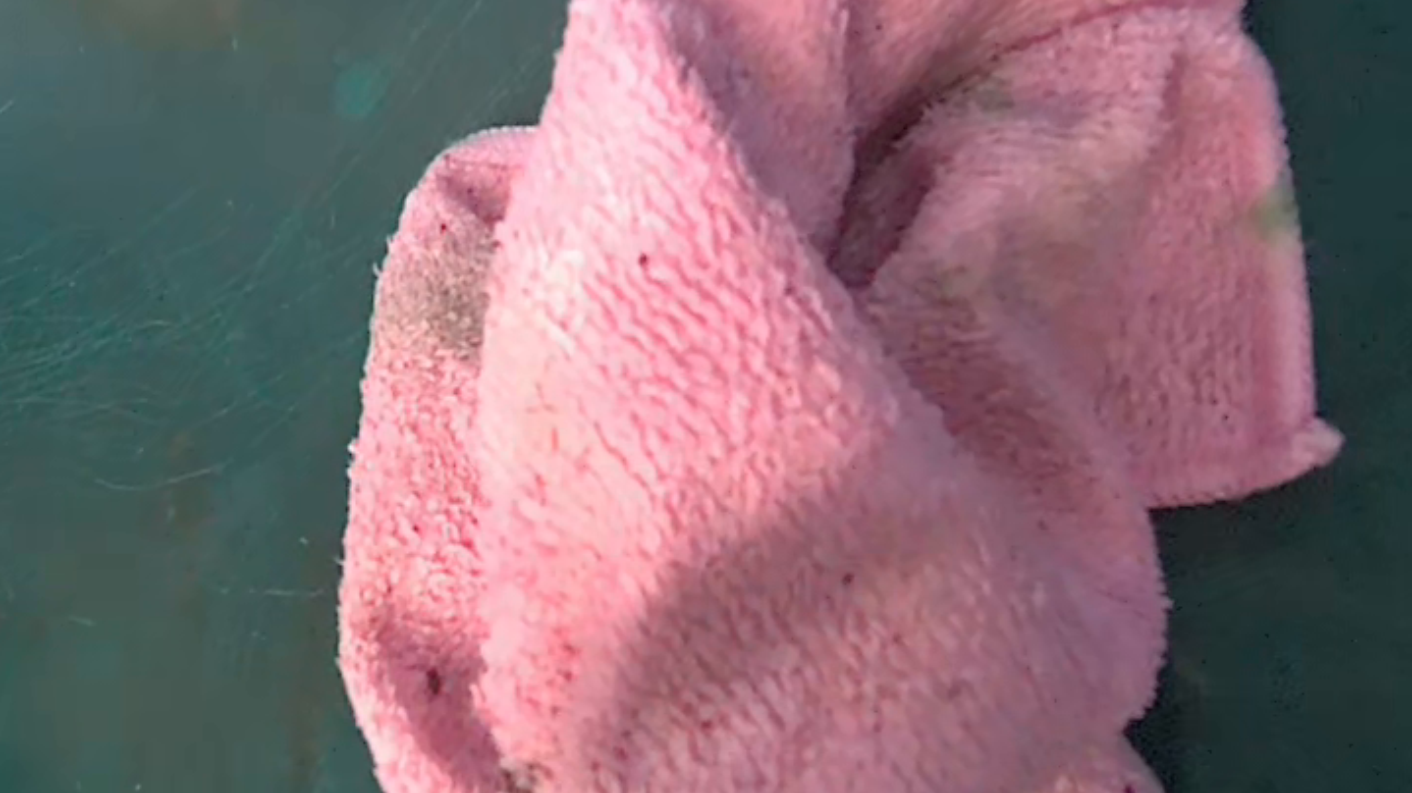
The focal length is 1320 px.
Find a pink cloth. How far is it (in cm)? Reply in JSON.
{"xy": [823, 332], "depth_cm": 12.3}
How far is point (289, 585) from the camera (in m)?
0.252
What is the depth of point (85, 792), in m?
0.273
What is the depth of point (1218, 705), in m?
0.160
